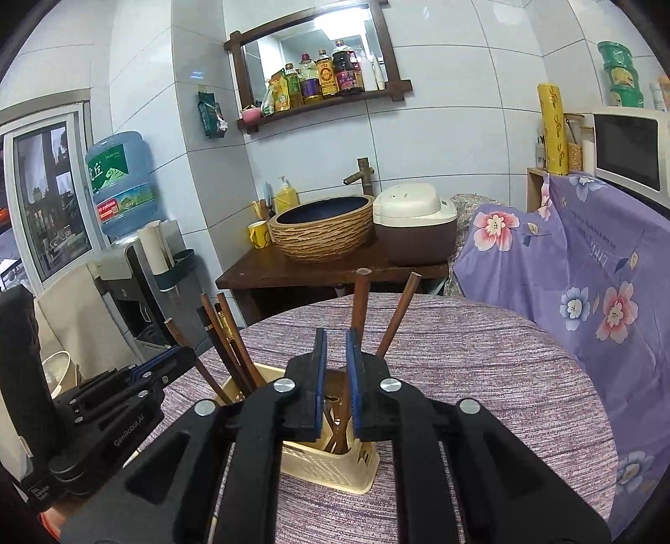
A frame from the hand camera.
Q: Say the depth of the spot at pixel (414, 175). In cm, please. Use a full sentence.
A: The spot at pixel (414, 175) sits 100.9 cm from the camera.
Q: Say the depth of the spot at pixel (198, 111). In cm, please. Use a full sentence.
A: The spot at pixel (198, 111) sits 76.1 cm from the camera.
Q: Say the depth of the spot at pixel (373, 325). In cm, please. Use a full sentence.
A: The spot at pixel (373, 325) sits 49.9 cm from the camera.
